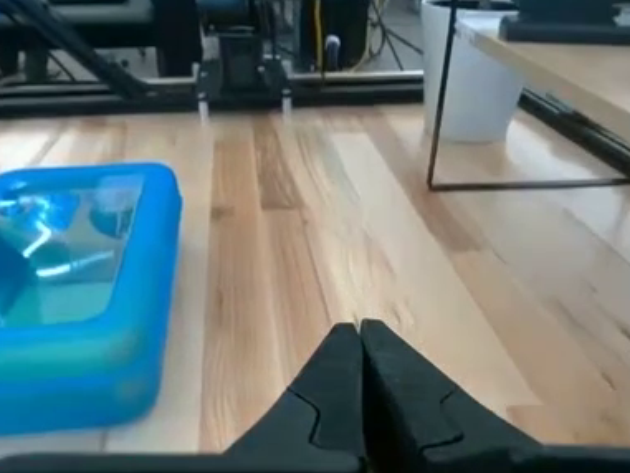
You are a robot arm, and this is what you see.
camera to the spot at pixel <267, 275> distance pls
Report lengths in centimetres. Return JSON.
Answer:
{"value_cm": 38.2}
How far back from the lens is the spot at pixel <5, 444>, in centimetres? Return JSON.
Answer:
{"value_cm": 24.9}
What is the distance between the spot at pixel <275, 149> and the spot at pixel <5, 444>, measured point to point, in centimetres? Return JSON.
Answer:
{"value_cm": 40.8}
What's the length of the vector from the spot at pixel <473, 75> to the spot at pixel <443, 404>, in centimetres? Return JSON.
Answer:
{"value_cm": 54.0}
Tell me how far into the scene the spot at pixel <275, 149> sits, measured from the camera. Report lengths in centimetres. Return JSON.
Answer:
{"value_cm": 59.1}
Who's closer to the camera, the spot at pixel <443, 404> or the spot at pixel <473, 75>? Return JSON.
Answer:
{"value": "spot at pixel <443, 404>"}
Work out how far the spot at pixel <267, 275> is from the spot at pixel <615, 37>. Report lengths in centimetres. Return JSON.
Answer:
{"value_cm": 26.7}
